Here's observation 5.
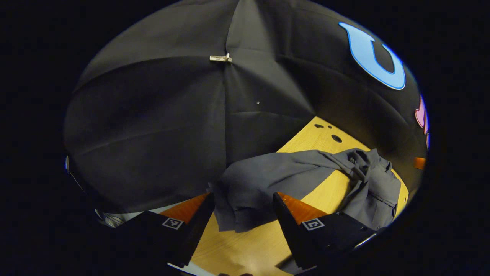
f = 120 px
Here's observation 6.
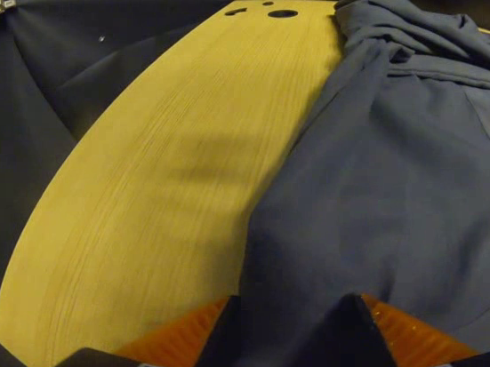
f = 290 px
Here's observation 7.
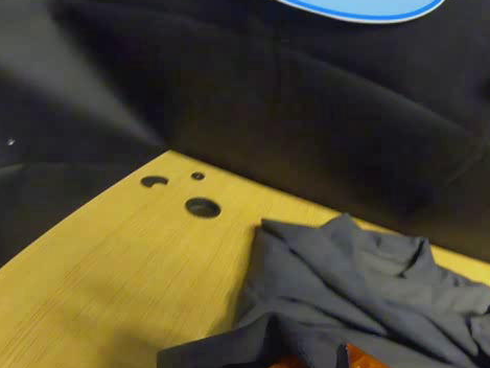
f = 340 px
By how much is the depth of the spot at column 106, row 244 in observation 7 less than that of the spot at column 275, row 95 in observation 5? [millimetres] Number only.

148

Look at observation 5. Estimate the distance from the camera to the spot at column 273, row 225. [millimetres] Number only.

159

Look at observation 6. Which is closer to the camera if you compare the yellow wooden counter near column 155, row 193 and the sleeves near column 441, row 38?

yellow wooden counter

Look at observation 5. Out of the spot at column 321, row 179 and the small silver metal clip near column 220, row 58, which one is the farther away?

small silver metal clip near column 220, row 58

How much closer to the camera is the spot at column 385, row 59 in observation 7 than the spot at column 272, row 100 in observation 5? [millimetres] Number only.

203

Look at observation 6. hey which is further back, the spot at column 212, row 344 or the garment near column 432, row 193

garment near column 432, row 193

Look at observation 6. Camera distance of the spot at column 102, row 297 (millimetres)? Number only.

173

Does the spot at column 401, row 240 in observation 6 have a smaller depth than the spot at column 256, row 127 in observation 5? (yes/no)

Yes

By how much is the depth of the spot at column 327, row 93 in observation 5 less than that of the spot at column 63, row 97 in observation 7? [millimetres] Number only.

129

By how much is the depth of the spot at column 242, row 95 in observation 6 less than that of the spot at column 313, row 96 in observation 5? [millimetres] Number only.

203

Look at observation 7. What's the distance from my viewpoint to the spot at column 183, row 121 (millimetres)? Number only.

564

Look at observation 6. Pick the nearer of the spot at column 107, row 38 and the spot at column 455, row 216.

spot at column 455, row 216

